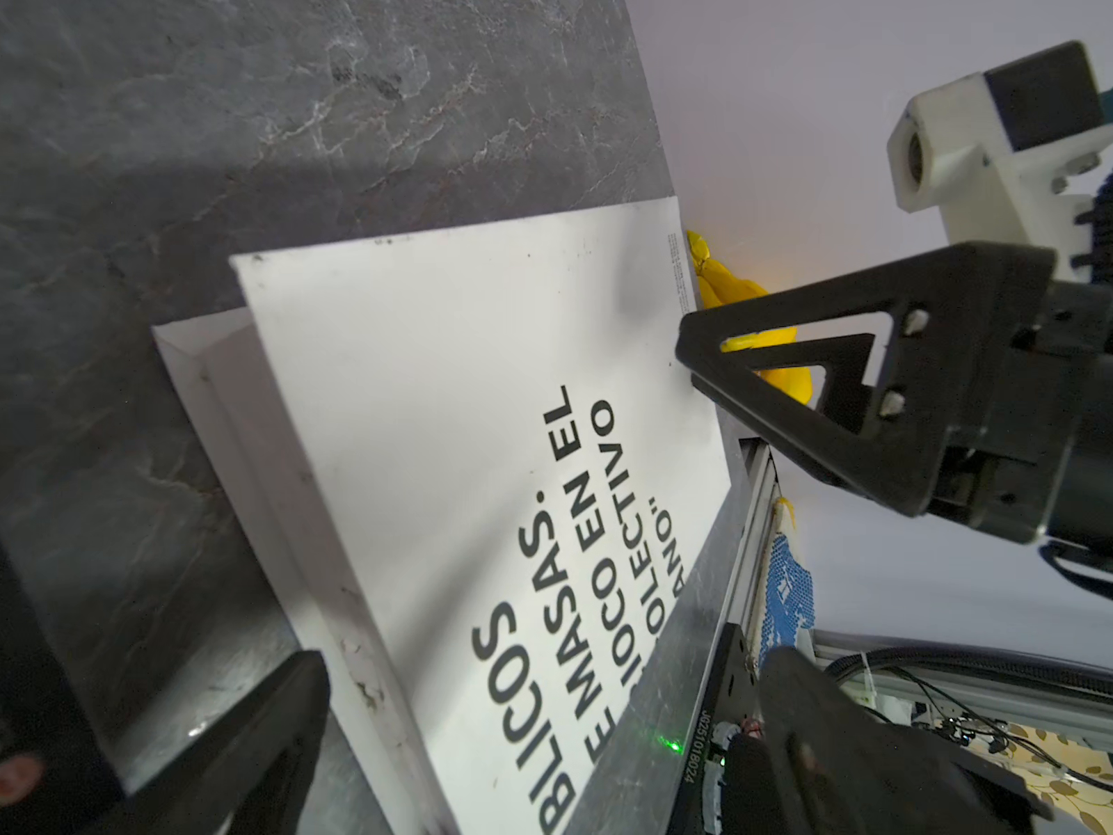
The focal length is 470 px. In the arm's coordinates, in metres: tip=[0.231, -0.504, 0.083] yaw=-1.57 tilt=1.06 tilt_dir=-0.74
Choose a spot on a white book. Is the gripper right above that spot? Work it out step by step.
White book: pixel (458, 430)
Going straight down, the gripper lands at: (453, 663)
Offset right in the picture ~ -0.005 m
Offset up in the picture ~ 0.050 m
Picture right, in the arm's axes = (cos(yaw), sin(yaw)) = (cos(-1.57), sin(-1.57)) = (0.001, -1.000)
Picture up, in the arm's axes = (-sin(yaw), cos(yaw)) = (1.000, 0.001)
Move = offset right * picture right + offset up * picture up = -0.005 * (0.001, -1.000) + 0.050 * (1.000, 0.001) = (0.050, 0.005) m
Goal = tip + move = (0.231, -0.504) + (0.050, 0.005) = (0.281, -0.499) m
Length of the move = sqrt(0.050**2 + 0.005**2) = 0.050 m
Lined up (within 0.02 m)? 0.050 >= 0.02, so no
